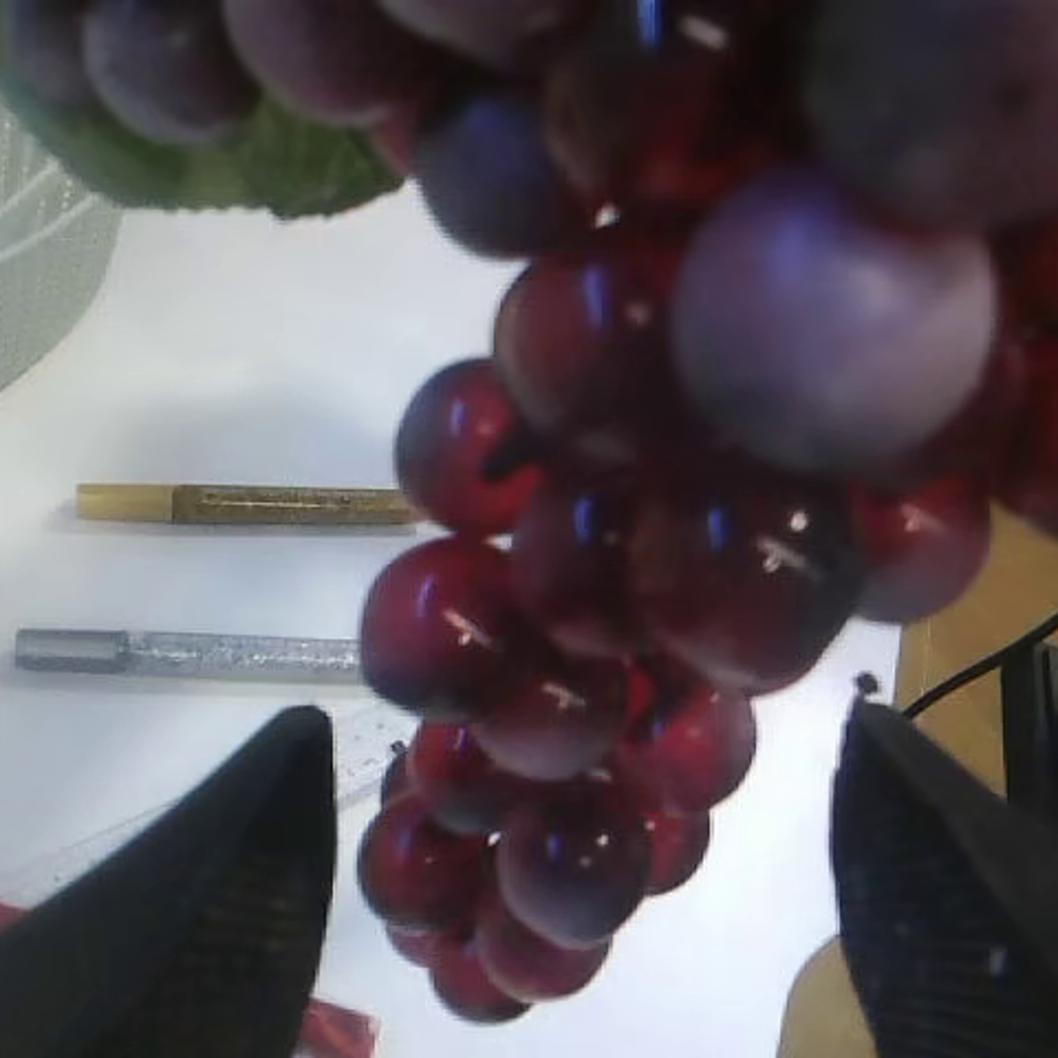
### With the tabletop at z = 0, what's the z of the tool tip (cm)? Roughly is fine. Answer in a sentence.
The drop is 22 cm.

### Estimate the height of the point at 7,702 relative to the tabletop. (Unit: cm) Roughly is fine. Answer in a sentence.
Its height is 0 cm.

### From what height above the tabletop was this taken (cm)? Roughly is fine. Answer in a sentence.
It's 33 cm up.

